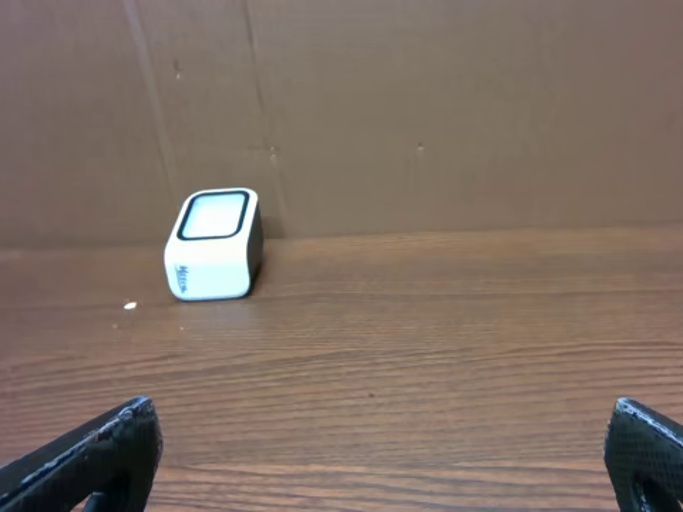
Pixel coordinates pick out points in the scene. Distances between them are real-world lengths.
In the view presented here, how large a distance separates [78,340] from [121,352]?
0.197 feet

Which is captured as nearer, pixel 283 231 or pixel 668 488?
pixel 668 488

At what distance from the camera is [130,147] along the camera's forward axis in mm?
641

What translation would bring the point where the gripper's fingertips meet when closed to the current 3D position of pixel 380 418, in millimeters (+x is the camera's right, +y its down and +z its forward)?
(21, 85, 242)

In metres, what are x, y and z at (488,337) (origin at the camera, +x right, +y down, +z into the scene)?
(0.133, 0.073, 0.405)

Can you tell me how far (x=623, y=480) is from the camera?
0.08m

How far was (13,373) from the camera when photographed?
440 millimetres

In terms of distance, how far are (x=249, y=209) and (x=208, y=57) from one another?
20.0 cm

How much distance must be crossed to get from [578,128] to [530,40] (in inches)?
4.86

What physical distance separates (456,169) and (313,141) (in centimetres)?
18.8

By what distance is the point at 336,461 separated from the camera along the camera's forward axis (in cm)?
30.7

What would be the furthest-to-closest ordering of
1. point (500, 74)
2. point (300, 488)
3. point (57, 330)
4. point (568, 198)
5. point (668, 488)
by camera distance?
1. point (568, 198)
2. point (500, 74)
3. point (57, 330)
4. point (300, 488)
5. point (668, 488)

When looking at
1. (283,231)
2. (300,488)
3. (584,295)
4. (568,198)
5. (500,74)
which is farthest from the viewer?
(283,231)

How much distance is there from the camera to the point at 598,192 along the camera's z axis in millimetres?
577

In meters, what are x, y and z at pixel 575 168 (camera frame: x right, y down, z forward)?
(0.302, -0.113, 0.569)

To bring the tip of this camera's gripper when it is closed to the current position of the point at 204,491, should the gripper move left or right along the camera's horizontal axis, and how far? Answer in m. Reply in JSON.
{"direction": "left", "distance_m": 0.094}

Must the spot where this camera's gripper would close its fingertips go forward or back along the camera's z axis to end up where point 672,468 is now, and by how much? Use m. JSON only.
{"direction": "back", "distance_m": 0.025}

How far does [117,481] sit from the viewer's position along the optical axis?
0.280ft

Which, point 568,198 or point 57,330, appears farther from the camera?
point 568,198

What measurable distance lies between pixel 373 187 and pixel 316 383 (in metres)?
0.32

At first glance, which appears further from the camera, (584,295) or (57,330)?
(57,330)

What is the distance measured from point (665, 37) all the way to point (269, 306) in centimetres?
53.7

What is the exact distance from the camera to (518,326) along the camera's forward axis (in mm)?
415

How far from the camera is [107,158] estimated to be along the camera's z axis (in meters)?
0.65

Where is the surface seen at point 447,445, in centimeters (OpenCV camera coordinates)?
(7.2, 12.8, 30.6)

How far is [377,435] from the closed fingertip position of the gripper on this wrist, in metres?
0.25

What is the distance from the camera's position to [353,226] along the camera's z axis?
0.65 metres
